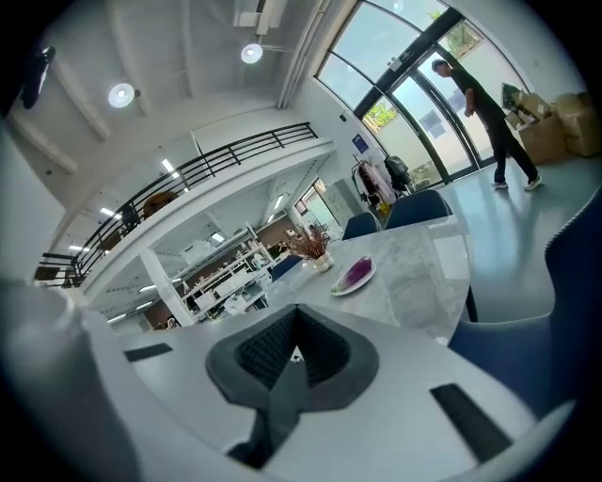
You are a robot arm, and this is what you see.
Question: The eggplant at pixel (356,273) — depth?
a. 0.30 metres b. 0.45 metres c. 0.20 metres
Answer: b

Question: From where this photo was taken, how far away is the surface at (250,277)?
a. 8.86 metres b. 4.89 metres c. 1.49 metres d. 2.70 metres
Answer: d

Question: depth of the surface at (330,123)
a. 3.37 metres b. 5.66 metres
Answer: a

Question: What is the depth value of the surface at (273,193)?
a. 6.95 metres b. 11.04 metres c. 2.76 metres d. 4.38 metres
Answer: d

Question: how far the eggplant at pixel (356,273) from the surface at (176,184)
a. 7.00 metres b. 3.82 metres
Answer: b

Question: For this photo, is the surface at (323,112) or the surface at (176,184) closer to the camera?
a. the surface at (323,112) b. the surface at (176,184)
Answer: b

